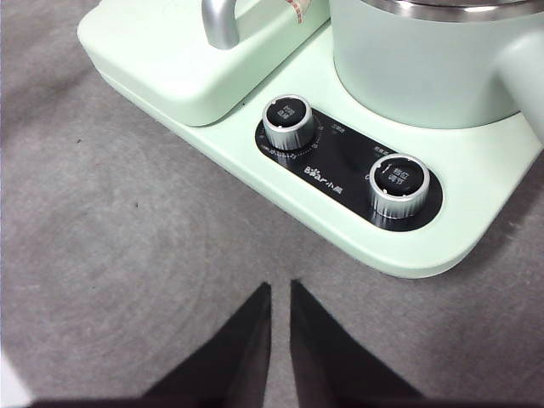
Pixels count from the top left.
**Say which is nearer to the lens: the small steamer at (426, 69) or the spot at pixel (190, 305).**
The small steamer at (426, 69).

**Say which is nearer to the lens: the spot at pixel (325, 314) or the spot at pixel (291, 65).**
The spot at pixel (325, 314).

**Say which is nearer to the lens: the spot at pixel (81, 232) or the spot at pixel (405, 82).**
The spot at pixel (405, 82).

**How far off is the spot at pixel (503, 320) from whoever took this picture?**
About 9.5 inches.

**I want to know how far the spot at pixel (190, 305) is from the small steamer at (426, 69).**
About 8.6 inches.

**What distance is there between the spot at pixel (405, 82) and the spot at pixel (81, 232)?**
About 11.1 inches.

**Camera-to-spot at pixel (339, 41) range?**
About 10.1 inches.

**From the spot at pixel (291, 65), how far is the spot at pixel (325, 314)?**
About 9.8 inches.

